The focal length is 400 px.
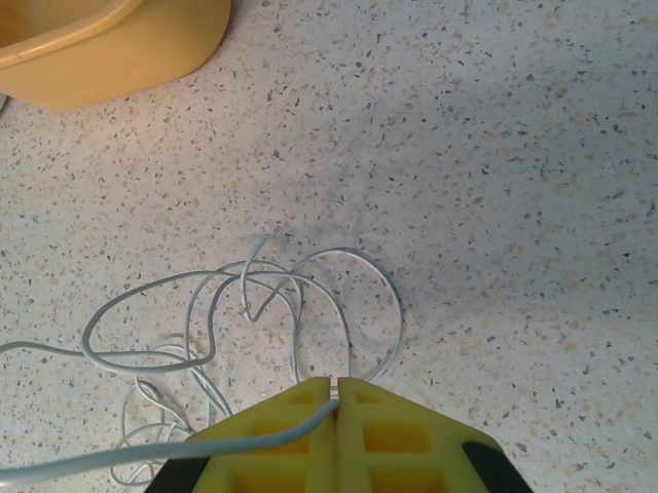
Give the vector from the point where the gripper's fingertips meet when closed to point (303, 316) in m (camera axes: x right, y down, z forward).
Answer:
(-0.014, -0.003, 0.097)

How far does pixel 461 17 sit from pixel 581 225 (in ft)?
0.352

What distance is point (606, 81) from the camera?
164mm

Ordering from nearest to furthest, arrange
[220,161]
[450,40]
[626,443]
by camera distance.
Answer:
[626,443], [450,40], [220,161]

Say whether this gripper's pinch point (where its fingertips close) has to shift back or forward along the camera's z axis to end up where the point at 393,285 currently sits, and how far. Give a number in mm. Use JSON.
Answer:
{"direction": "forward", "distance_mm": 87}

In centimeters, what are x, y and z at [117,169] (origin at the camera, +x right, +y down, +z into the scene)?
(-12.2, -4.6, 22.9)

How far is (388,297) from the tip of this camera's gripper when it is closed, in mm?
91

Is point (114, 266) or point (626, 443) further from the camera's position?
point (114, 266)

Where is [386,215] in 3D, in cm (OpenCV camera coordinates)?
(2.5, -1.6, 18.4)

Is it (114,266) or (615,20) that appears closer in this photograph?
(615,20)

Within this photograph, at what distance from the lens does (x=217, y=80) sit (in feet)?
0.709

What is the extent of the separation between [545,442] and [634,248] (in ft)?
0.275

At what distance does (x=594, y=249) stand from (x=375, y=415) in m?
0.134

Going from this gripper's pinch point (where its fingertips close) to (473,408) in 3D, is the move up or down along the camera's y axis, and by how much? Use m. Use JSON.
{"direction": "down", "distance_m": 0.031}

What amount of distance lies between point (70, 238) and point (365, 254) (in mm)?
176

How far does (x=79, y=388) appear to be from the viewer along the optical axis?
8.74 inches

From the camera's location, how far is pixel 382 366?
0.581 ft

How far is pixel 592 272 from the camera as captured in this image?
15.9 centimetres

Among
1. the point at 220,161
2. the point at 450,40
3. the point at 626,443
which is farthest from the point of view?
the point at 220,161

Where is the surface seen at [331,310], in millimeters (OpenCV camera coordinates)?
(0, 28, 187)

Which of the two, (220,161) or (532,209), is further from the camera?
(220,161)

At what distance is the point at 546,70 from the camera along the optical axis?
17.0 cm

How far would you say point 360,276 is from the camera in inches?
7.27

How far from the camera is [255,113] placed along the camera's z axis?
20.8 centimetres

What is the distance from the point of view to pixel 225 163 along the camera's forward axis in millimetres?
210

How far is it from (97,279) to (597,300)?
0.247m

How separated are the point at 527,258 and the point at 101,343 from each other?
0.221 m
